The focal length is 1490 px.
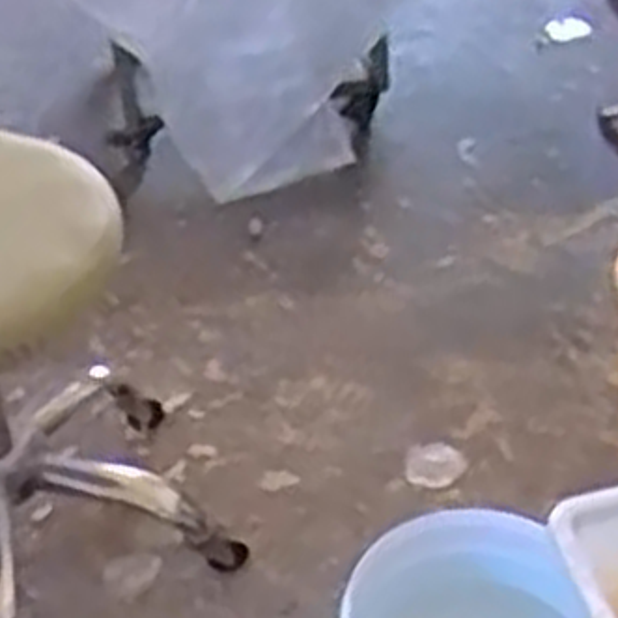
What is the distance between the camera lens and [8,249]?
134.3 centimetres

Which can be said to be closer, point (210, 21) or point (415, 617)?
point (415, 617)

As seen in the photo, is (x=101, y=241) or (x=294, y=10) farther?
(x=294, y=10)

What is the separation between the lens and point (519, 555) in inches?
53.24

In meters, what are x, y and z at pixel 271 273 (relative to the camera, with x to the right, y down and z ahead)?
(-0.052, -0.049, 2.085)

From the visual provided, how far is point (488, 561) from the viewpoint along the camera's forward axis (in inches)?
53.56

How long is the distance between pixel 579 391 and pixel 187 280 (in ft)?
1.92

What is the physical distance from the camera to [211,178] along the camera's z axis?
6.324ft

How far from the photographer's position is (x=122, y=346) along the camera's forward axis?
195.3 centimetres

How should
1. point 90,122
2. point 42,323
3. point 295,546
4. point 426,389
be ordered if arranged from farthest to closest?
point 90,122 > point 426,389 > point 295,546 > point 42,323

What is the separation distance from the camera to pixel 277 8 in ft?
6.32

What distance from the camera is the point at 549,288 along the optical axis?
1924mm

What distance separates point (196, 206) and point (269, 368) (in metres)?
0.40

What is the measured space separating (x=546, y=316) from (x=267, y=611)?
0.57m

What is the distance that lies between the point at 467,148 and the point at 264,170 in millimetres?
480

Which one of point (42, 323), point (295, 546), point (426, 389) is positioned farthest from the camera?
point (426, 389)

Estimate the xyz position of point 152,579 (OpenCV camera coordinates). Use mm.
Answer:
(-172, 297, 1618)

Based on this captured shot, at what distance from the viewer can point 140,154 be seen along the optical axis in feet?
7.62

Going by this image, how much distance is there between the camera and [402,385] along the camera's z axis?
1834 millimetres

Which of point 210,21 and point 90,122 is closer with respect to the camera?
point 210,21

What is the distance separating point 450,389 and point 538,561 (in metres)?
0.51

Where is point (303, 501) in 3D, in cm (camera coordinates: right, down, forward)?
(-0.6, 21.9, 168.9)

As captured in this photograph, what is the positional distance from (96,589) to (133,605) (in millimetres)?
47
